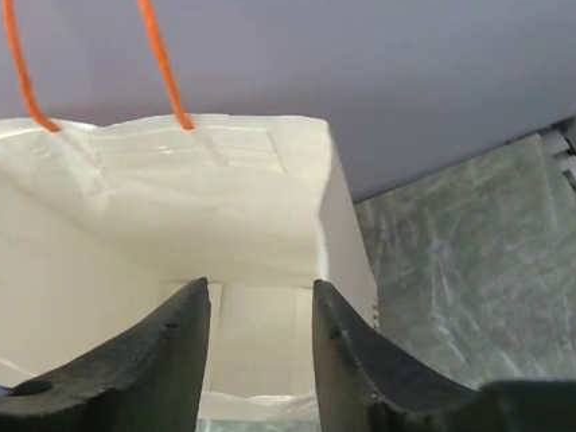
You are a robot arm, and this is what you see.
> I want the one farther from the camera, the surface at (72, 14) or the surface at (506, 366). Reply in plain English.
The surface at (506, 366) is further.
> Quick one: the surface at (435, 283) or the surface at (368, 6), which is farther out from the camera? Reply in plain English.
The surface at (435, 283), I'd say.
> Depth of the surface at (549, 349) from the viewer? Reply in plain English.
Its depth is about 41.1cm.
